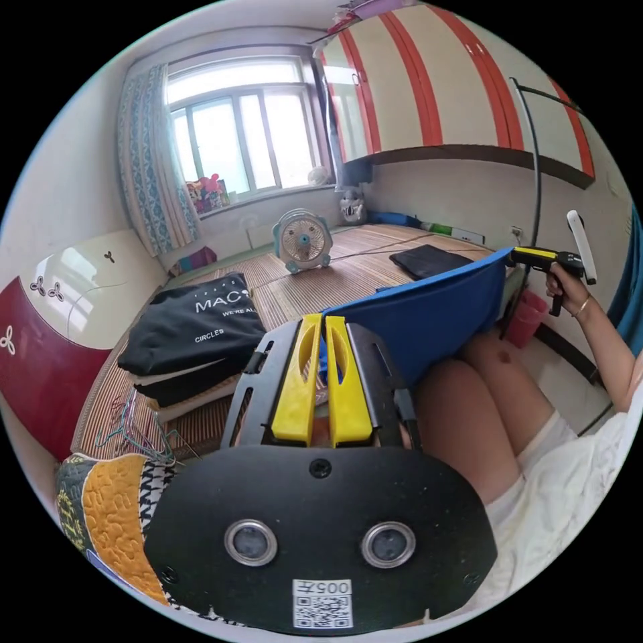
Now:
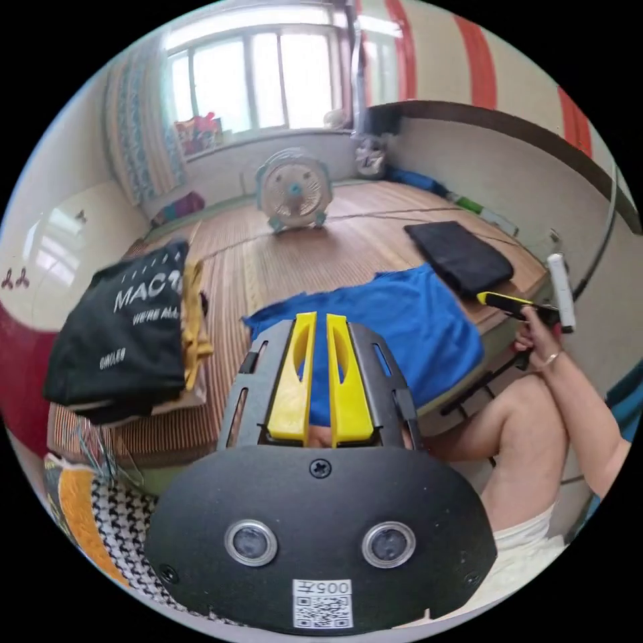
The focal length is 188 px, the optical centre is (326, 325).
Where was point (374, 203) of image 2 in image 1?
[363, 243]
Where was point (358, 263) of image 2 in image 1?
[361, 286]
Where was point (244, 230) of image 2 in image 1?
[265, 274]
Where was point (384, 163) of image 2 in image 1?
[364, 209]
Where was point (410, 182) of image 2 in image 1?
[388, 221]
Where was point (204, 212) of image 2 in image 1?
[218, 264]
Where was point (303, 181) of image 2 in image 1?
[309, 233]
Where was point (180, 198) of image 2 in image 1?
[195, 252]
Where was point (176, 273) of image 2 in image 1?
[245, 291]
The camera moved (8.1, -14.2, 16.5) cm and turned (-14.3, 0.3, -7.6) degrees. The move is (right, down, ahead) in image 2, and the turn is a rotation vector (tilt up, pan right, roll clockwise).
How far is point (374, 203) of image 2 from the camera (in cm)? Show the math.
Same point in image 1: (363, 243)
Lens distortion: too large to triangulate
Estimated depth ≈ 91.6 cm
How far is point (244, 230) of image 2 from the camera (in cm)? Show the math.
Same point in image 1: (265, 274)
Lens distortion: too large to triangulate
Estimated depth ≈ 78.1 cm
